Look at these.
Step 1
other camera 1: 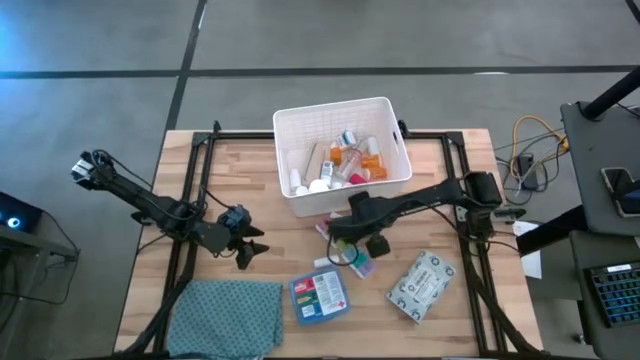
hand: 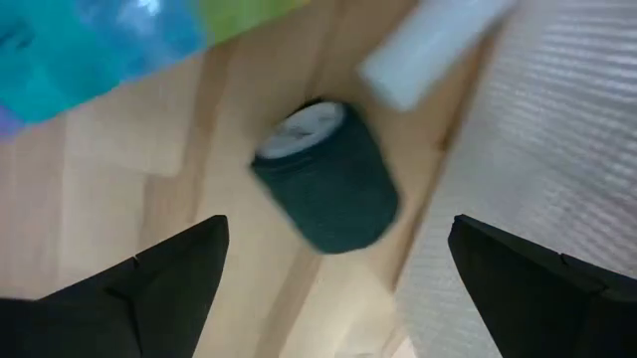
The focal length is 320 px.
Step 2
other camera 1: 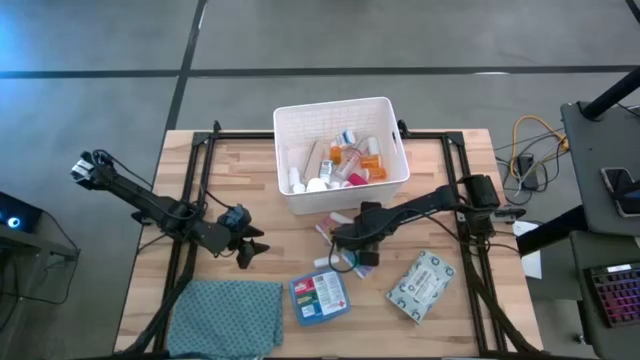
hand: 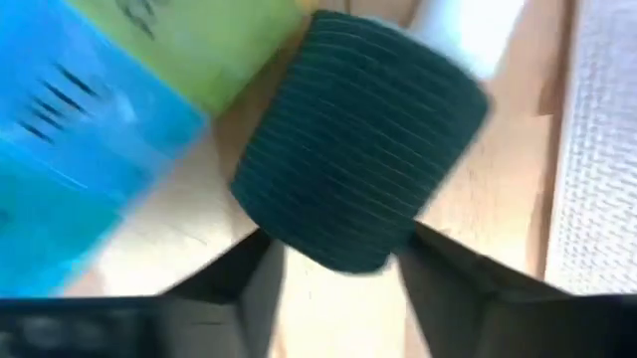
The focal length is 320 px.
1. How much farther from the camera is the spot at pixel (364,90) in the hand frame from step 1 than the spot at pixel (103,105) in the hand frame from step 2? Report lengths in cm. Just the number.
8.0
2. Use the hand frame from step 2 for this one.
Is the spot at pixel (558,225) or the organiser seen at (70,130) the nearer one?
organiser seen at (70,130)
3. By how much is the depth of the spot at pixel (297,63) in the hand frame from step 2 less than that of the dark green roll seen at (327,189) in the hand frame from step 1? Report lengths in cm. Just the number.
3.9
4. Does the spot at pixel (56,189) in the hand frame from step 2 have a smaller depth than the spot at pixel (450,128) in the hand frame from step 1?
yes
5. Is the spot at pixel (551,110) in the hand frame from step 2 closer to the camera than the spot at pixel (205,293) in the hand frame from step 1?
no
